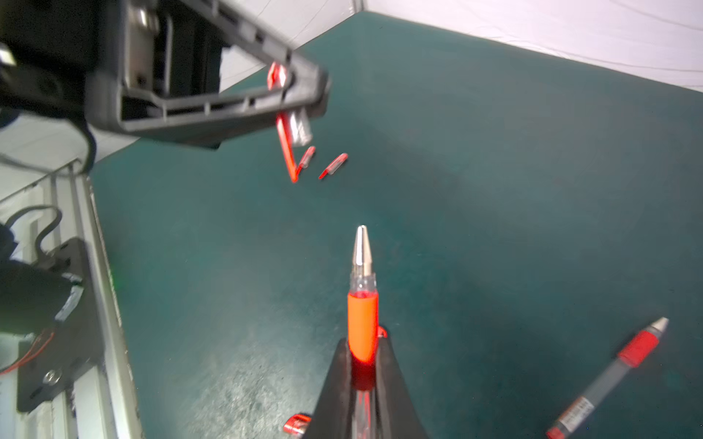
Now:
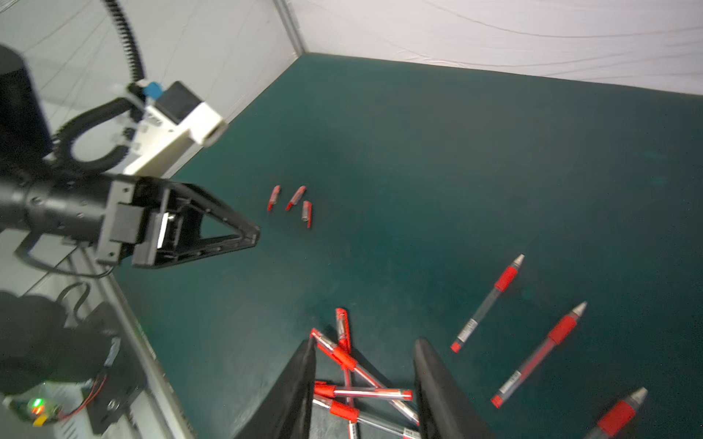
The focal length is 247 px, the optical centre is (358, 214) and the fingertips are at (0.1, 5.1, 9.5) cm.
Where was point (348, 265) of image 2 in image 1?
[392, 268]
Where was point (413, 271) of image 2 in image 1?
[486, 300]
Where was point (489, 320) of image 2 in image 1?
[610, 407]
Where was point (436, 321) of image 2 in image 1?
[522, 385]
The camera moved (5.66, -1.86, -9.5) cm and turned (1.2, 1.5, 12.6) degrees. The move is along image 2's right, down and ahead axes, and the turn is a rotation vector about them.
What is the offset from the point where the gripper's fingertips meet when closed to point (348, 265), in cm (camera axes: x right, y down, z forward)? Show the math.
Match in image 1: (392, 268)
Lens distortion: small
With the camera's turn undone = (392, 268) rotated by (-1.2, -1.5, -12.6) degrees = (397, 265)
Shift in x = 397 − 348 = 49 px
Pixels from centre = 397 − 358 = 39 px
Depth = (focal length × move right − pixels from centre × move ahead) ÷ shift = (247 × 5.66 − 39 × (-9.5)) ÷ 49 = (1398.02 − (-370.5)) ÷ 49 = 1768.52 ÷ 49 = 36.1 cm
Right of the camera ≈ -1.5 cm
Down from the camera ≈ 7.0 cm
From the fingertips = (right, down, depth) − fingertips = (-1.5, 7.0, 36.1) − (0.1, 5.1, 9.5) = (-1.6, 1.9, 26.6) cm
Is that point where the fingertips would close? no
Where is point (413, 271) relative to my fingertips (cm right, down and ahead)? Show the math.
Match in image 1: (486, 300)
Lens distortion: small
With the camera's turn undone = (486, 300) rotated by (-1.2, -1.5, -12.6) degrees = (495, 275)
Shift in x = 495 − 413 = 82 px
Pixels from centre = 495 − 358 = 137 px
Depth = (focal length × move right − pixels from centre × move ahead) ÷ shift = (247 × 5.66 − 137 × (-9.5)) ÷ 82 = (1398.02 − (-1301.5)) ÷ 82 = 2699.52 ÷ 82 = 32.9 cm
Right of the camera ≈ 7.3 cm
Down from the camera ≈ 7.1 cm
From the fingertips = (right, down, depth) − fingertips = (7.3, 7.1, 32.9) − (0.1, 5.1, 9.5) = (7.2, 2.0, 23.4) cm
Is that point where the fingertips would close? no
